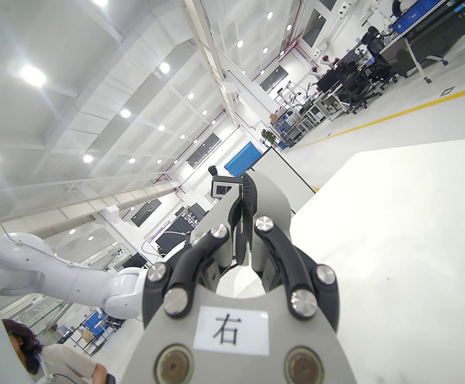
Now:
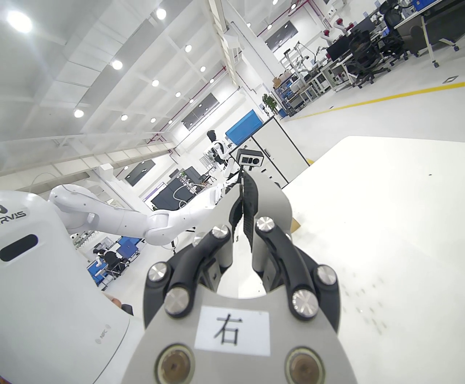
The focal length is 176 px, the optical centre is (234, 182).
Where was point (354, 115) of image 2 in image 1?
[355, 139]
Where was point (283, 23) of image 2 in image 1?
[274, 68]
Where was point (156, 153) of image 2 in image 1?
[162, 192]
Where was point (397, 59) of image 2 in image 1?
[387, 83]
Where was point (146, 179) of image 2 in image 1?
[152, 219]
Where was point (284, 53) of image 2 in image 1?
[278, 92]
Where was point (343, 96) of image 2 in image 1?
[339, 123]
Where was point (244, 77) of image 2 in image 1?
[243, 117]
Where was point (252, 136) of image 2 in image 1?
[251, 167]
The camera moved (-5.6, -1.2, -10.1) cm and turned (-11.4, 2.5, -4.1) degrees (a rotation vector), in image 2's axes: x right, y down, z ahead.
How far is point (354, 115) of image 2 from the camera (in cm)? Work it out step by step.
In image 1: (355, 139)
Lens distortion: small
With the camera's turn undone = (355, 139) rotated by (11.4, -2.5, 4.1) degrees = (356, 111)
Disparity in y = 111 - 115 = -4 px, too small to triangulate
Depth by eye ≈ 269.7 cm
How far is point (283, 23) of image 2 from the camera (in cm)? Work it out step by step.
In image 1: (274, 68)
Lens distortion: too large to triangulate
Depth by eye ≈ 558.6 cm
